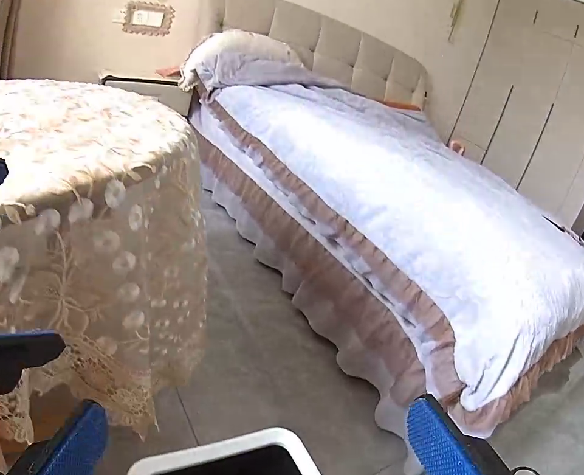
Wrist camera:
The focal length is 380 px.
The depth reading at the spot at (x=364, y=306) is 84 cm.
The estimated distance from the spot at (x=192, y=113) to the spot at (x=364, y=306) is 137 cm.
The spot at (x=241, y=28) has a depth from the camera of 189 cm.
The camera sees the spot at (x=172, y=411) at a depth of 66 cm.
